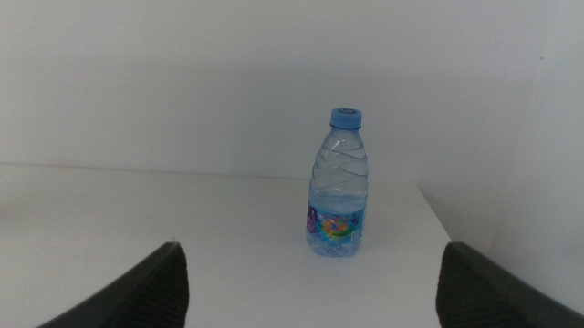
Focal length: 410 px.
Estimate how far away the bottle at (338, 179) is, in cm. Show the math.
Physical size ≈ 16.6 cm
Opposite edges: (332, 256), (345, 108)
Apparent size = √((345 - 332)² + (256 - 108)²) = 149 px
Depth = focal length · physical size / apparent size = 410 · 16.6 / 149 = 45.7 cm
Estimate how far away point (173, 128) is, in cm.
63.2
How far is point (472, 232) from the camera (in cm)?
71.0
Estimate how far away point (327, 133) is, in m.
0.636
